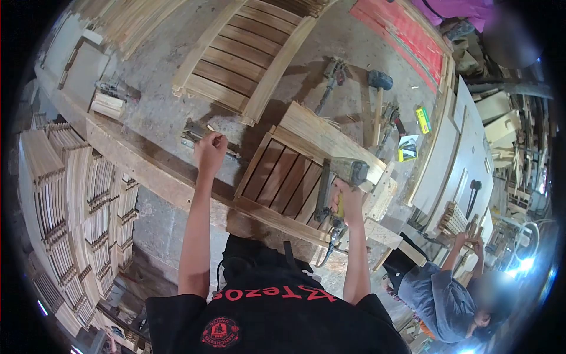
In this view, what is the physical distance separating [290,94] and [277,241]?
50.6cm

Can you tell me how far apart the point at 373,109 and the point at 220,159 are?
1.920 feet

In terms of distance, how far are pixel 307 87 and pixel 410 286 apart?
1.110 meters

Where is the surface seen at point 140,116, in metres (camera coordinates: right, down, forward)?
(-0.541, -0.230, 0.477)

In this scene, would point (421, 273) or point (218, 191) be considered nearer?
point (218, 191)

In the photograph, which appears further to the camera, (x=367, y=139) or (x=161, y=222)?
(x=161, y=222)

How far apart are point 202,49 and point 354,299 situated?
82.7cm

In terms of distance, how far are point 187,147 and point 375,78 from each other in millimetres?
712

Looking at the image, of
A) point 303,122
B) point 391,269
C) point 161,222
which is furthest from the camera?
point 161,222

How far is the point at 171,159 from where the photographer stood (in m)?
0.545

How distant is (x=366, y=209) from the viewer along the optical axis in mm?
670

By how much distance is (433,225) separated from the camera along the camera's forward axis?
76.9cm

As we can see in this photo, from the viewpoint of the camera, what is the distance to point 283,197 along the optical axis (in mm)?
613

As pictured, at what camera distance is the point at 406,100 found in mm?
639

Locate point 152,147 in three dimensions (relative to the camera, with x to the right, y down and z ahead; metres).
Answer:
(-0.492, -0.115, 0.520)

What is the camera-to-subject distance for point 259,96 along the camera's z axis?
0.472 m

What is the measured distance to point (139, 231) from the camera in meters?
1.215

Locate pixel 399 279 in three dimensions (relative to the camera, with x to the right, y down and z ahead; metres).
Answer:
(0.679, 0.613, 0.824)

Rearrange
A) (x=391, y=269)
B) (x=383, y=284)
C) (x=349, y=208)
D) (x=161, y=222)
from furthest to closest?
(x=383, y=284) → (x=161, y=222) → (x=391, y=269) → (x=349, y=208)

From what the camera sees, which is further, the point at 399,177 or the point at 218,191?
the point at 399,177

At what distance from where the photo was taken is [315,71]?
555 millimetres

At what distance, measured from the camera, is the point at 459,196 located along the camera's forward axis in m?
0.759

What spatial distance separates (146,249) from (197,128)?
1.565 metres
